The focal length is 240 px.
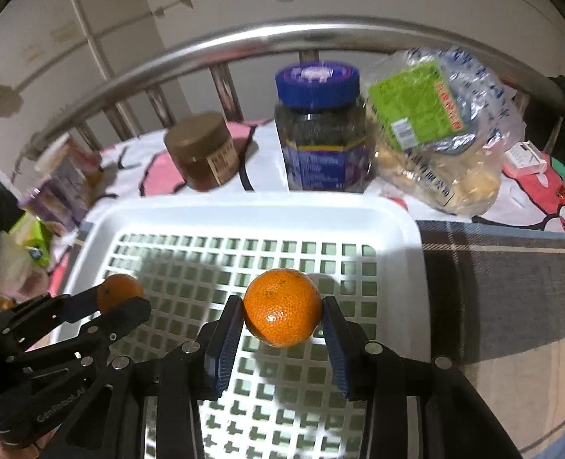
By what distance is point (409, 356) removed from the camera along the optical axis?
11.0 centimetres

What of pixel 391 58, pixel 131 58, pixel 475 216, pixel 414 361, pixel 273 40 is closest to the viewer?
pixel 414 361

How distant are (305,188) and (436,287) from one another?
0.14 metres

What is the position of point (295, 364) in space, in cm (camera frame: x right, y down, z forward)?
(0.8, 8.7, 13.8)

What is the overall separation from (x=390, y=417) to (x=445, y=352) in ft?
0.44

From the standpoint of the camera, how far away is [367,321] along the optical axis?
0.15m

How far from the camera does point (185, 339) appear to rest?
0.514 ft

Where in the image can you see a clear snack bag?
(437,135)

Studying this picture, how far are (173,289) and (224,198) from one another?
0.09 metres

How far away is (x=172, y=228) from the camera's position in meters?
0.22

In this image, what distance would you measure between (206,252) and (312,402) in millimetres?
145

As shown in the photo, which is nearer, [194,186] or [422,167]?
[422,167]

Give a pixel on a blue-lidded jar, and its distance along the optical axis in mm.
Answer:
(320, 123), 156 mm

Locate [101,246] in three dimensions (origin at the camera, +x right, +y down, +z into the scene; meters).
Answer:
(-0.203, 0.017, 0.213)

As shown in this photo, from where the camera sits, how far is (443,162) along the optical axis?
6.63 inches

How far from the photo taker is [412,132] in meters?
0.17

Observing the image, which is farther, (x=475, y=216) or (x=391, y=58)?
(x=475, y=216)

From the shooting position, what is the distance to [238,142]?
0.31 metres

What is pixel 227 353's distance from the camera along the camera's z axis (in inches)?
3.03
